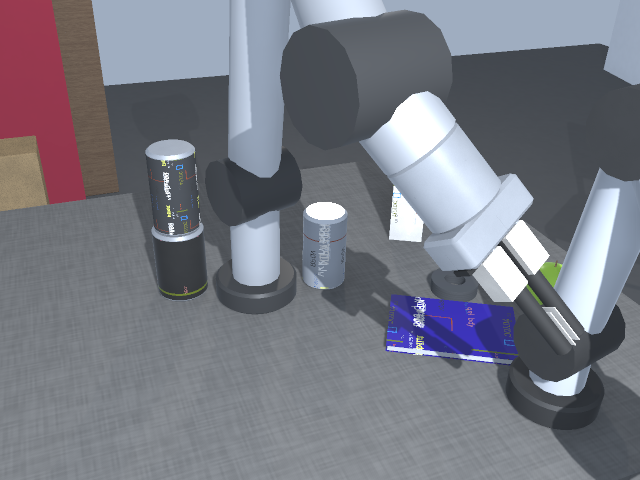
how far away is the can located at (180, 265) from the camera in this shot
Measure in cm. 94.0 cm.
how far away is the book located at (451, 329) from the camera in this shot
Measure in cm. 91.6 cm.
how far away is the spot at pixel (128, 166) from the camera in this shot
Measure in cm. 366.6 cm.
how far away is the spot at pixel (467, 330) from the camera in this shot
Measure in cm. 91.5 cm.
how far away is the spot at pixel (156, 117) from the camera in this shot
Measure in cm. 435.9 cm.
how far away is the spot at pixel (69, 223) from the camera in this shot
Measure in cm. 117.4 cm.
